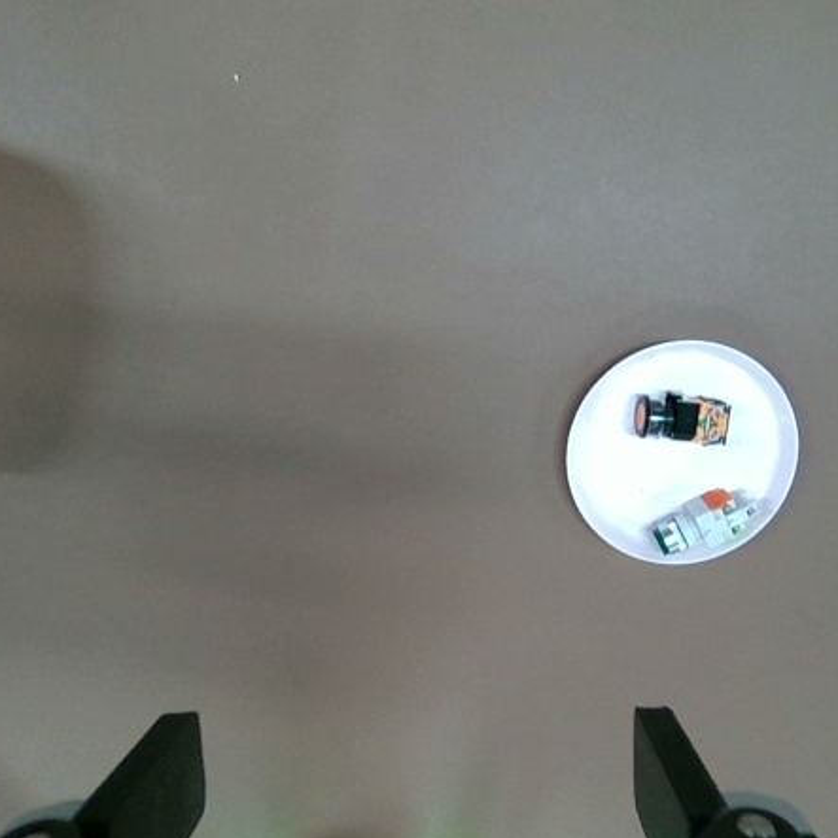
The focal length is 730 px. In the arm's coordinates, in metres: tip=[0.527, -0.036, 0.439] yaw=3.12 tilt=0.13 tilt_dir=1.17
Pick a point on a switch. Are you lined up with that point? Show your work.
Switch: pixel (672, 415)
Spot straight below the gripper: (474, 400)
Gap right in the image ~ 0.154 m
Gap up in the image ~ -0.008 m
Image right, in the arm's axes = (cos(yaw), sin(yaw)) = (cos(3.12), sin(3.12)) = (-1.000, 0.022)
Image up, in the arm's axes = (-sin(yaw), cos(yaw)) = (-0.022, -1.000)
Move = gap right * image right + gap up * image up = 0.154 * (-1.000, 0.022) + (-0.008) * (-0.022, -1.000) = (-0.154, 0.011) m
Target = tip + move = (0.527, -0.036) + (-0.154, 0.011) = (0.373, -0.025) m
Distance to move = sqrt((-0.154)**2 + 0.011**2) = 0.154 m
Lined up (within 0.02 m)? 0.154 >= 0.02, so no
